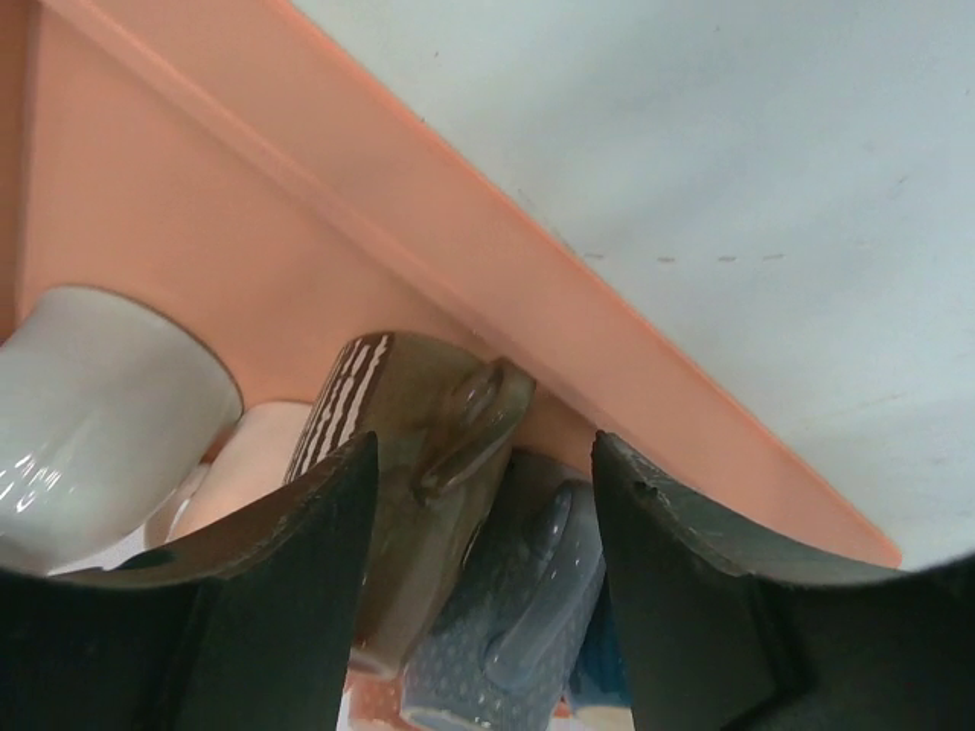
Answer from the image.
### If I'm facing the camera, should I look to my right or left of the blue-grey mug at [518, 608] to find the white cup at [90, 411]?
right

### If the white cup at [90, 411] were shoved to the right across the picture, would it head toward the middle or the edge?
the middle

